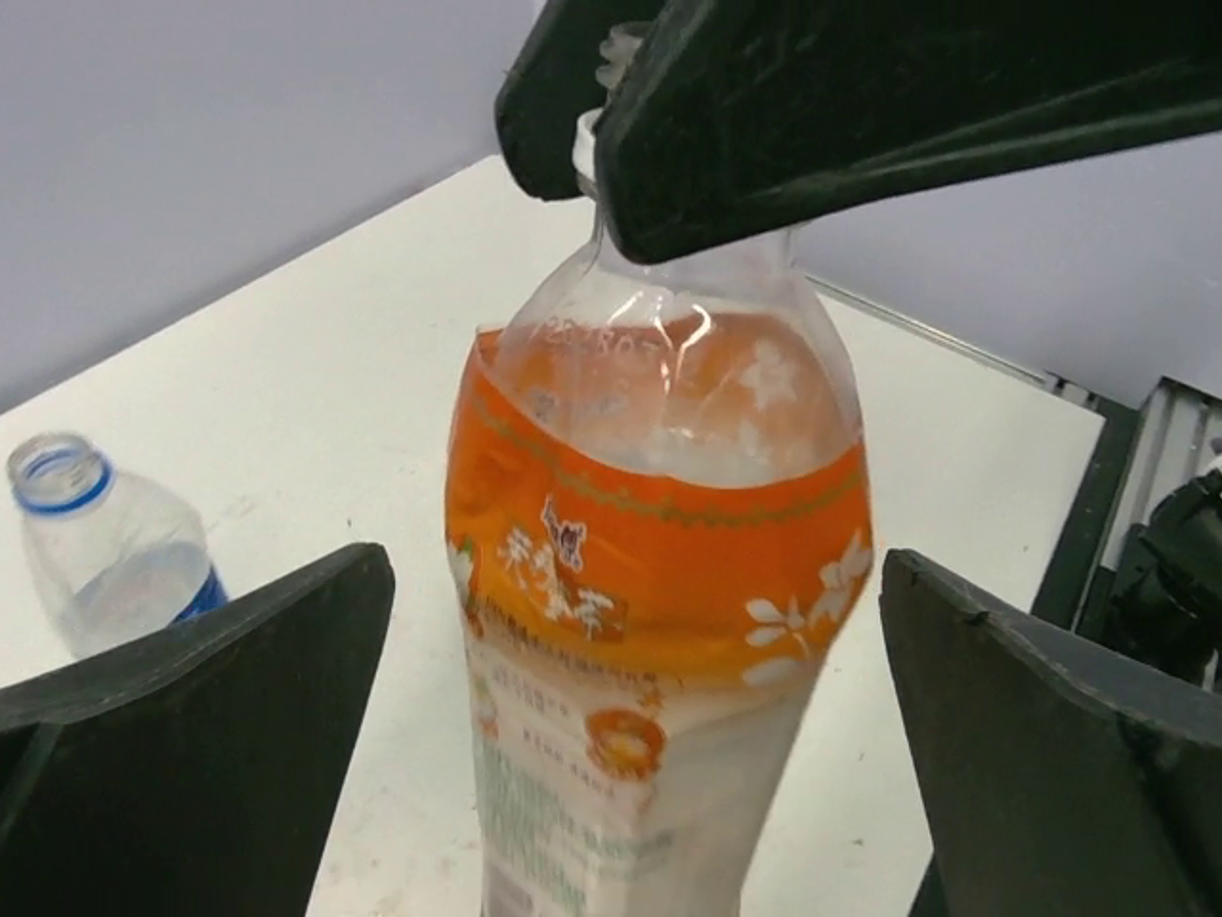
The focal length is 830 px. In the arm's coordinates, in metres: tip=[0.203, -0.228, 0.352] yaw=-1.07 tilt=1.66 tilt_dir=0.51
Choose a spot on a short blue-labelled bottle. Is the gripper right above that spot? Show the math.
Short blue-labelled bottle: at (117, 554)
Where the gripper would land: below the image
Gap right in the image ~ -0.193 m
Gap up in the image ~ 0.107 m
Image right, in the arm's axes = (cos(yaw), sin(yaw)) = (cos(-1.07), sin(-1.07)) = (0.480, -0.877)
Image up, in the arm's axes = (-sin(yaw), cos(yaw)) = (0.877, 0.480)
Move = gap right * image right + gap up * image up = -0.193 * (0.480, -0.877) + 0.107 * (0.877, 0.480) = (0.001, 0.221) m
Goal = tip + move = (0.203, -0.228) + (0.001, 0.221) = (0.204, -0.007) m
Length of the move = sqrt(0.001**2 + 0.221**2) = 0.221 m
Lined up (within 0.02 m)? 0.221 >= 0.02, so no
